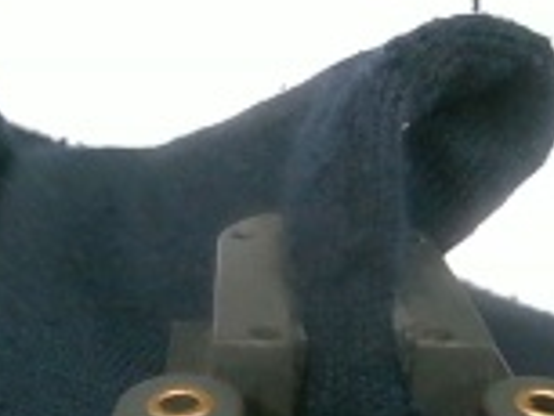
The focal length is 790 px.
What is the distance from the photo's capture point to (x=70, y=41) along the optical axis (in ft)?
0.803

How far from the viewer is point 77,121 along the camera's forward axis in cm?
22.1

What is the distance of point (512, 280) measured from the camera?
0.191 metres

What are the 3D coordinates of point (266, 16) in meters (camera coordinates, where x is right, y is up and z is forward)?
(-0.004, 0.061, 0.257)

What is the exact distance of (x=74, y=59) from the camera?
23.9cm

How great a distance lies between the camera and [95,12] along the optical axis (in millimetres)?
254

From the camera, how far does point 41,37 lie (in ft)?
0.804

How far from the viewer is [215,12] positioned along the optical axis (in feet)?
0.842

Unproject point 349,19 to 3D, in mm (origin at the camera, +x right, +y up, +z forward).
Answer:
(23, 60, 257)

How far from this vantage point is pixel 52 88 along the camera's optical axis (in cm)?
23.0

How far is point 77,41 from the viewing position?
245 millimetres
